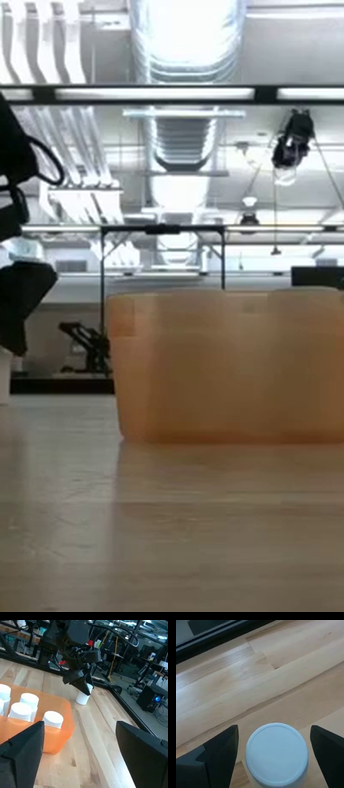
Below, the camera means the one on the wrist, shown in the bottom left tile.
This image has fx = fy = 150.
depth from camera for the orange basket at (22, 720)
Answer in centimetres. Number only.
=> 23.1
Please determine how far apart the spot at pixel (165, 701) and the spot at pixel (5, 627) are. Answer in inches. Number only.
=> 135.5
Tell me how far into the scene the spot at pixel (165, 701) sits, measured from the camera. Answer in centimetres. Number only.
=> 358.5
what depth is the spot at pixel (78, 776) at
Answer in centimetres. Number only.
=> 27.1
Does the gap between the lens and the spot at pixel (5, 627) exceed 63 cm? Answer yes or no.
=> Yes
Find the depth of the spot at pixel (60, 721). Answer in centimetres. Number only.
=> 25.3
